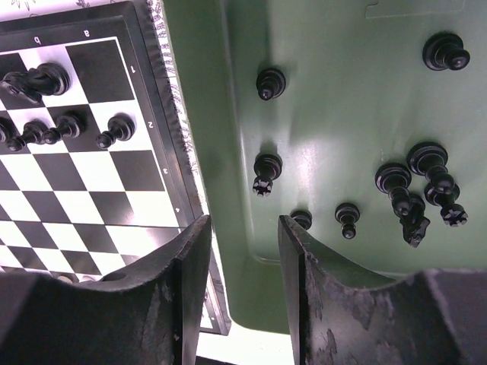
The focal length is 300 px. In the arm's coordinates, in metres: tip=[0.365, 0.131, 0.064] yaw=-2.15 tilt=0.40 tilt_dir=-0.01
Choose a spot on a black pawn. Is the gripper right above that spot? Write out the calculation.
Black pawn: at (120, 125)
Spot straight below the gripper: (254, 193)
Gap right in the image ≈ -0.080 m
Gap up in the image ≈ 0.035 m
Image right, in the arm's axes = (cos(yaw), sin(yaw)) = (cos(-2.15), sin(-2.15)) = (-0.547, -0.837)
Image up, in the arm's axes = (-sin(yaw), cos(yaw)) = (0.837, -0.547)
Move = gap right × image right + gap up × image up = -0.080 × (-0.547, -0.837) + 0.035 × (0.837, -0.547) = (0.073, 0.048) m
Goal = tip + move = (0.365, 0.131) + (0.073, 0.048) = (0.438, 0.179) m
Distance to move = √(0.073² + 0.048²) = 0.087 m
Lined up (within 0.02 m)? 0.087 ≥ 0.02, so no
